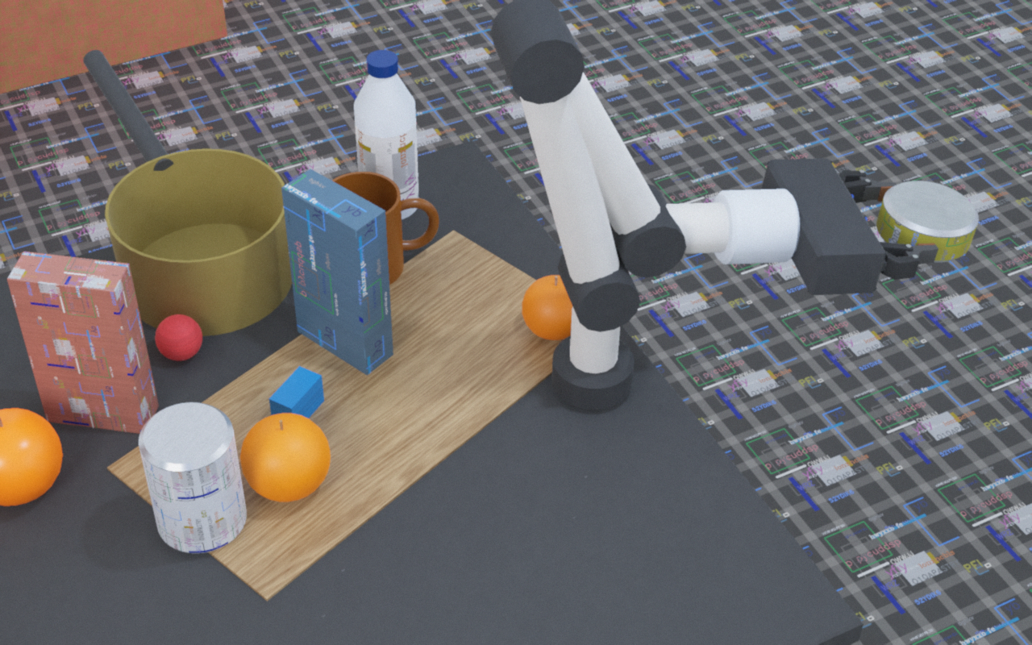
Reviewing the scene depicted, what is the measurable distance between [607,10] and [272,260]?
2234 mm

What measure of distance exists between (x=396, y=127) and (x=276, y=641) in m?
0.538

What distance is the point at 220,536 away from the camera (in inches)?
50.15

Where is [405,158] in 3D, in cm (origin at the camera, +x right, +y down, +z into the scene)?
(-11.1, -16.4, 155.5)

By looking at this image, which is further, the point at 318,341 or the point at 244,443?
the point at 318,341

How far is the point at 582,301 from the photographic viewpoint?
131.4cm

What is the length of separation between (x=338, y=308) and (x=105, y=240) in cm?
166.3

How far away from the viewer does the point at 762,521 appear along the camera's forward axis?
1.320m

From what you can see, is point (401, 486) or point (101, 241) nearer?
point (401, 486)

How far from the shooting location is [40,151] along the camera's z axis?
314.0cm

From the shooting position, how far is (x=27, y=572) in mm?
1270

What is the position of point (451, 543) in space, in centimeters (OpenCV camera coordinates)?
(-5.4, 18.5, 129.8)

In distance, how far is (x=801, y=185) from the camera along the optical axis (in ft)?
4.539

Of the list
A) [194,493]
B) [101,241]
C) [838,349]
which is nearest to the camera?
[194,493]

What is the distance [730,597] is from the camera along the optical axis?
49.70 inches

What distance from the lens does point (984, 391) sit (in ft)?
8.810

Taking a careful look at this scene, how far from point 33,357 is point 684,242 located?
0.566 metres

